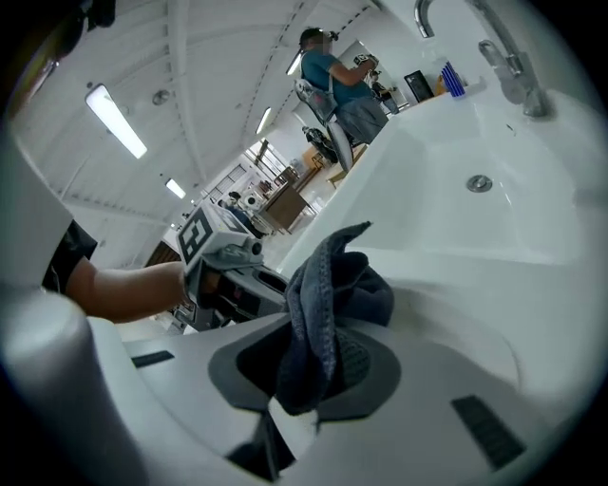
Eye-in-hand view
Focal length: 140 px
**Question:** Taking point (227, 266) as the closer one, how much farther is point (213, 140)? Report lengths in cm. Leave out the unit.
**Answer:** 255.6

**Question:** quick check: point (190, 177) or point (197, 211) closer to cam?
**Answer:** point (197, 211)

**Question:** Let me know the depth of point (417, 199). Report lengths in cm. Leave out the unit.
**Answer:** 32.7

